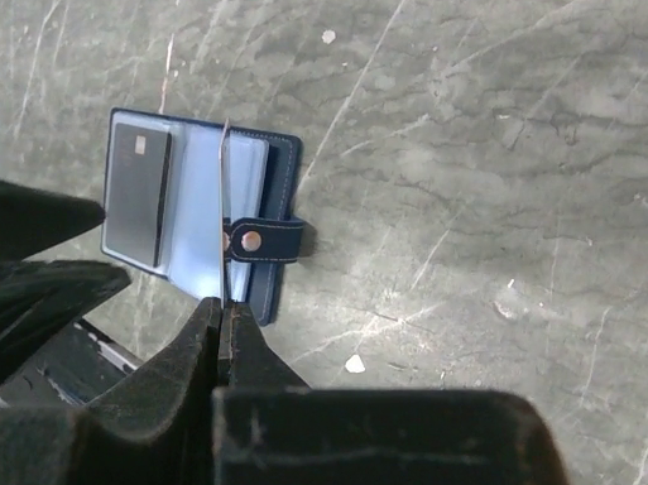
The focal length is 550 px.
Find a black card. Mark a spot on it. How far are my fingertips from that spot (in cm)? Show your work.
Where the fingertips would meet: at (227, 310), depth ≈ 14.9 cm
Black card: at (139, 152), depth ≈ 34.8 cm
Ahead = object depth − fingertip depth = 34.8 − 14.9 = 19.9 cm
Right of the fingertips ≈ -6.3 cm
Down from the fingertips ≈ -7.5 cm
Straight-line distance = √(ahead² + right² + down²) = √(19.9² + (-6.3)² + (-7.5)²) = 22.2 cm
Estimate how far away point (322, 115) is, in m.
0.271
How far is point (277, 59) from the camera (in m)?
0.287
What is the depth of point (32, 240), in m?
0.273
